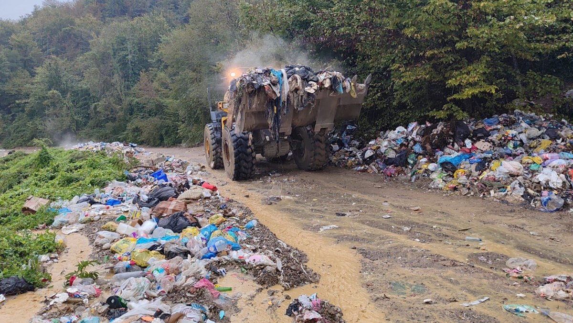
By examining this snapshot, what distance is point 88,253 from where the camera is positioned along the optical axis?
5.58 m

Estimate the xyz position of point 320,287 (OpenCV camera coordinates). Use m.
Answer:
(0.38, 1.39, 4.57)

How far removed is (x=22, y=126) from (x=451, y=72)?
38.2 metres

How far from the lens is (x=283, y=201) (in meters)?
8.23

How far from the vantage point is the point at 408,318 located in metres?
3.83

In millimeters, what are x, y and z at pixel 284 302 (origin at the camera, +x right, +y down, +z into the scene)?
(-22, 1428, 4203)

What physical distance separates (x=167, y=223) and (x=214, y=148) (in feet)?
18.0

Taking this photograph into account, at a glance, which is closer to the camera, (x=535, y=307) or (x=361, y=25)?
(x=535, y=307)

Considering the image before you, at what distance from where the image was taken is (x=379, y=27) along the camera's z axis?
1077cm

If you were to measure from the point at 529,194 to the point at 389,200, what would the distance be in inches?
92.0

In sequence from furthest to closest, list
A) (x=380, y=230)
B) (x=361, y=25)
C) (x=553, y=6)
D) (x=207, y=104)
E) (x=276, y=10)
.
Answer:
1. (x=207, y=104)
2. (x=276, y=10)
3. (x=361, y=25)
4. (x=553, y=6)
5. (x=380, y=230)

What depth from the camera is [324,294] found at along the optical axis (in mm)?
4422

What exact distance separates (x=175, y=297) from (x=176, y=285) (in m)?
0.21

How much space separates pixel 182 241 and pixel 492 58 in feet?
26.7

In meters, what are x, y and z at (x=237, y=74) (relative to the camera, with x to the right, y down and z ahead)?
(-1.19, -2.10, 10.05)

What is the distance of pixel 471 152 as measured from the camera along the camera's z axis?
898 centimetres

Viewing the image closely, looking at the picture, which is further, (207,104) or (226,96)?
(207,104)

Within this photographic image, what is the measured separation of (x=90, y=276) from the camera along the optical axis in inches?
179

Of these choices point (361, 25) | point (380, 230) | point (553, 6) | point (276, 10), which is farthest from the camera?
point (276, 10)

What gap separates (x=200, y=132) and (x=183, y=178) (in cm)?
1310

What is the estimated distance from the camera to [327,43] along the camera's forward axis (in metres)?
12.8

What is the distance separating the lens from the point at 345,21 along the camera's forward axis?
1169 cm

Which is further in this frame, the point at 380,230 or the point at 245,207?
the point at 245,207
